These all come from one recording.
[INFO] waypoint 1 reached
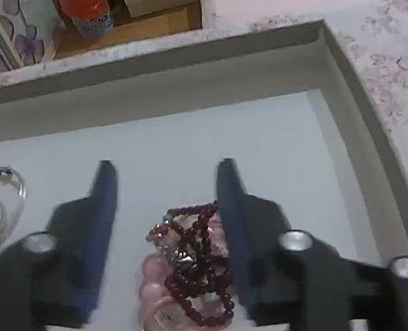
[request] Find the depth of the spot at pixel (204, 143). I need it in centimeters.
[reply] 22.4 cm
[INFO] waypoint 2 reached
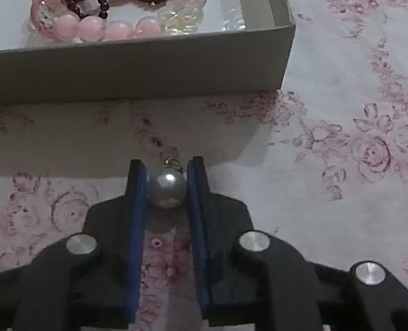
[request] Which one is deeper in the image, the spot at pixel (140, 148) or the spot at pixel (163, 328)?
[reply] the spot at pixel (140, 148)
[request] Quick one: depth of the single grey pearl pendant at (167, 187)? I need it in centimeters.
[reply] 12.1 cm
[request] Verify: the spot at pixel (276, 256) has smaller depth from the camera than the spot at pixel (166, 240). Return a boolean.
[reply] true
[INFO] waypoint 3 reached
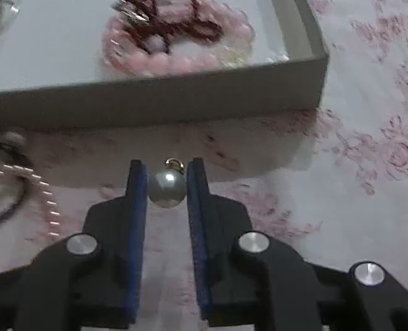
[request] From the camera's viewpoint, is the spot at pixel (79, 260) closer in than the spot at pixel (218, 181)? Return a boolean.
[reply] true
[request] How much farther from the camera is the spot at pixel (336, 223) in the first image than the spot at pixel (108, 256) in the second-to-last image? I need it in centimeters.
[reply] 8.9 cm
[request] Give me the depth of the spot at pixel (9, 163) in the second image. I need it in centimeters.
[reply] 13.6 cm
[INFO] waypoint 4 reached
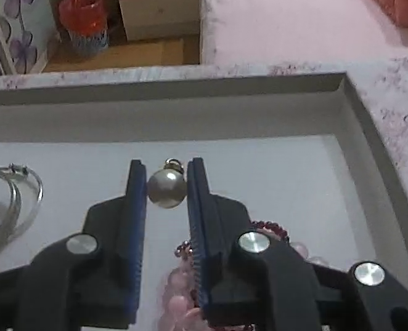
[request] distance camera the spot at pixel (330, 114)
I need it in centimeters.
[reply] 25.5 cm
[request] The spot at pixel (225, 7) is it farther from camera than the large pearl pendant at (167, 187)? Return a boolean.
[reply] true
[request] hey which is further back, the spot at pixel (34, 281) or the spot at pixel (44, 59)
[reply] the spot at pixel (44, 59)
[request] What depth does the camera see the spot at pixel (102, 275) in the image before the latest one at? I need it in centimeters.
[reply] 7.9 cm
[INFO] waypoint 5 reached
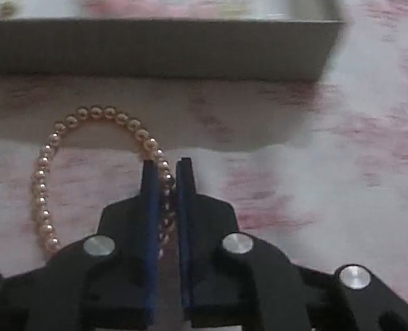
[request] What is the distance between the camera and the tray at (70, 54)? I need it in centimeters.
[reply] 13.9 cm
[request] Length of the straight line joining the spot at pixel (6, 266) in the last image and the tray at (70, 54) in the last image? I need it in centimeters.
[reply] 8.6 cm
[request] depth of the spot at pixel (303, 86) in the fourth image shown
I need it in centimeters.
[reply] 25.5 cm
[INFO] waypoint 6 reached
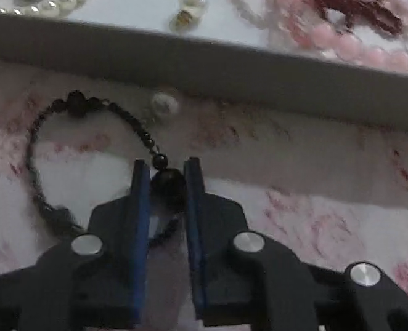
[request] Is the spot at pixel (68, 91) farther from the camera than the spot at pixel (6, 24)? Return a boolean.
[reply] true
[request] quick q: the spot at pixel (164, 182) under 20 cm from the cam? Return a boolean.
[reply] true
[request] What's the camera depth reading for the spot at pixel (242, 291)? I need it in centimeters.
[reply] 7.5 cm
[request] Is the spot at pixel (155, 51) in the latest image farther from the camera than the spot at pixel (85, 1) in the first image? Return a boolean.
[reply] false
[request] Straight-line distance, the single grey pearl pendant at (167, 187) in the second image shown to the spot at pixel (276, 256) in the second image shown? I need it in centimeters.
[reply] 5.1 cm
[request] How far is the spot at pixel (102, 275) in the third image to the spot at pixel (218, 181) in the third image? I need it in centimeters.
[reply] 9.5 cm
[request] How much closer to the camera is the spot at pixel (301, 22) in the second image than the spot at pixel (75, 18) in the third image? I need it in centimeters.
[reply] 6.9 cm
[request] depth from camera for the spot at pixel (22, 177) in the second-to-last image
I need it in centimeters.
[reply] 13.1 cm
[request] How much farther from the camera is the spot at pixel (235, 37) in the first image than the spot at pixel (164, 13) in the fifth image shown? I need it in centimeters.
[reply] 7.3 cm
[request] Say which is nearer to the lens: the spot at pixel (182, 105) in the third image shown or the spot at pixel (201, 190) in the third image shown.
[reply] the spot at pixel (201, 190) in the third image shown
